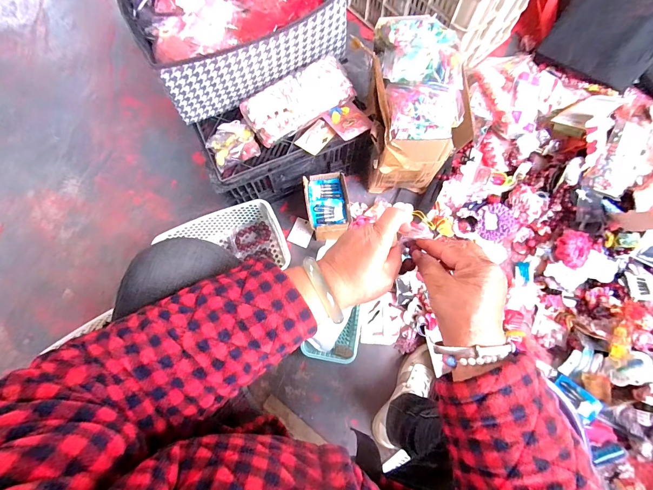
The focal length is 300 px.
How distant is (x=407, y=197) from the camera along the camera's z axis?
837mm

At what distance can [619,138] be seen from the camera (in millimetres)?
806

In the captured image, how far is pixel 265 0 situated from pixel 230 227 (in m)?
0.490

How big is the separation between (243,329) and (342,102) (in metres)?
0.569

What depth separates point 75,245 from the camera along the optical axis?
0.808 meters

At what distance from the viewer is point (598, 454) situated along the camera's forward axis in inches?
26.59

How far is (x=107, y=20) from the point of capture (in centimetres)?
99.4

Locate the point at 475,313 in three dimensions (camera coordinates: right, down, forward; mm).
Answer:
(124, 57, 252)

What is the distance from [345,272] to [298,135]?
1.603 feet

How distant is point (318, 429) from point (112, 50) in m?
1.258

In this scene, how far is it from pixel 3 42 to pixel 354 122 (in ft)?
3.959

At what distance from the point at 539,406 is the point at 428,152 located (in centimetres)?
52.3

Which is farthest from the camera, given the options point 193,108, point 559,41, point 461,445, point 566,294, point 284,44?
point 559,41

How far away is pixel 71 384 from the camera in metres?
0.215

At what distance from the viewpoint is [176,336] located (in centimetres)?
25.2

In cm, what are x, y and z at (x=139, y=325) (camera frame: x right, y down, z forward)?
(-15.8, 6.8, 25.7)

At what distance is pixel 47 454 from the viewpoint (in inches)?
6.42

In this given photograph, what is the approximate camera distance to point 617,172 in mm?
779

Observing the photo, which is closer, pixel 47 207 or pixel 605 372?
pixel 605 372

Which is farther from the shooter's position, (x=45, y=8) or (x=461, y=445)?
(x=45, y=8)

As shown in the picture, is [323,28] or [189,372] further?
[323,28]

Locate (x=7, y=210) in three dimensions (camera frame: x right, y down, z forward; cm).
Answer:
(-88.3, -9.5, 84.3)

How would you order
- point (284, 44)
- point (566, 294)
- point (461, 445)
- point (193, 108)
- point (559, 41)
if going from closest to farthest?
1. point (461, 445)
2. point (284, 44)
3. point (193, 108)
4. point (566, 294)
5. point (559, 41)
